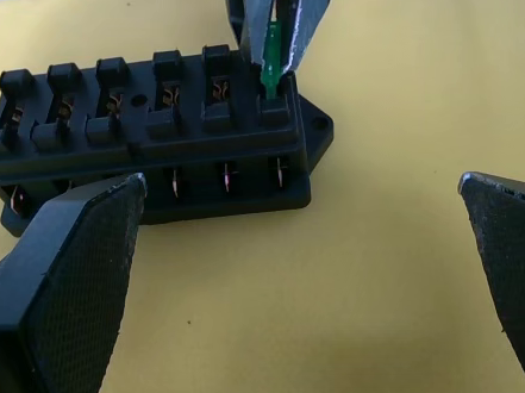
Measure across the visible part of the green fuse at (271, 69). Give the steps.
Real size ≈ 1.9 cm
Edges: (271, 23), (271, 98)
Size in pixels = 98 − 23 = 75 px
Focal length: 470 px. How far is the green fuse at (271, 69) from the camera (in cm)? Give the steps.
Depth = focal length × real size ÷ size in pixels = 470 × 1.9 ÷ 75 = 11.9 cm
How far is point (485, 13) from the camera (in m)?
0.184
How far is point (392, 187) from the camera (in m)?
0.137
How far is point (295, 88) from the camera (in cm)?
12.6
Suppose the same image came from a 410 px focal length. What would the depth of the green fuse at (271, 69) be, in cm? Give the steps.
Depth = focal length × real size ÷ size in pixels = 410 × 1.9 ÷ 75 = 10.4 cm
